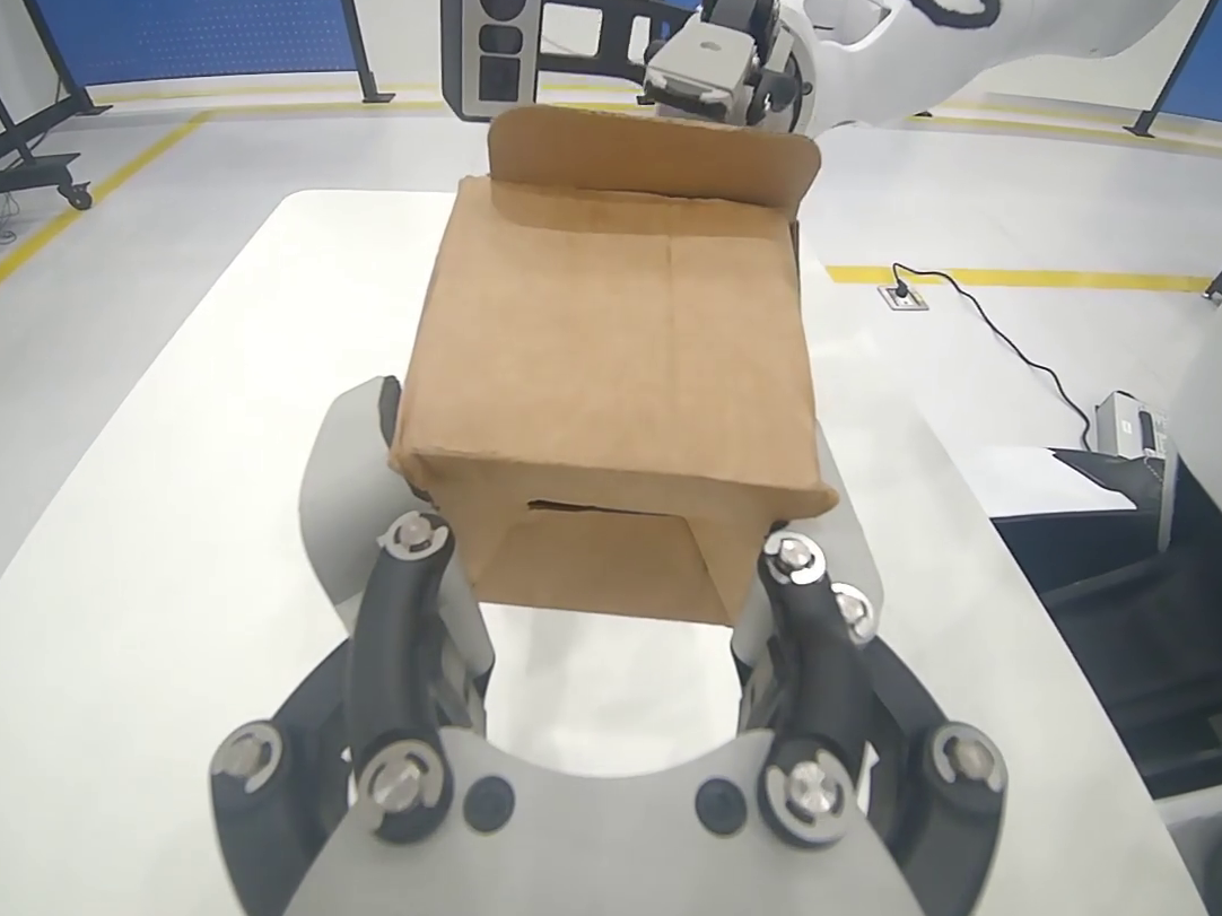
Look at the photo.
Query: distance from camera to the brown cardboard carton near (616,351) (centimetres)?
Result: 10.4
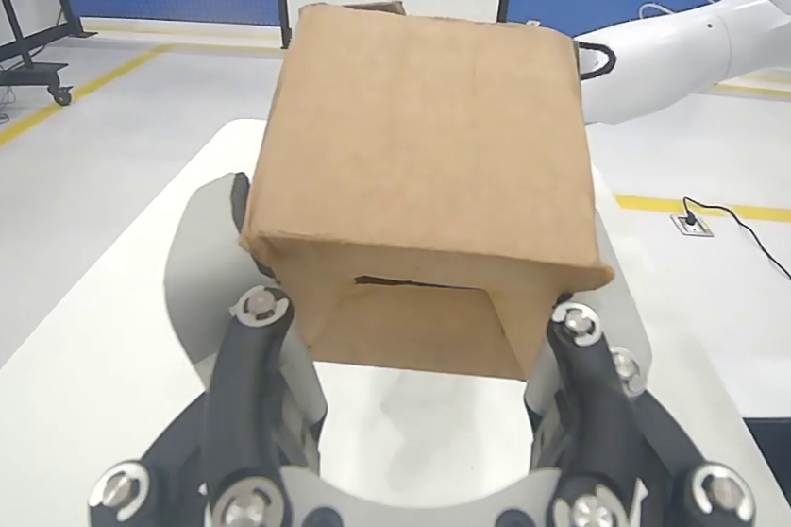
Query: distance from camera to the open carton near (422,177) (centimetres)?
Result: 10.3
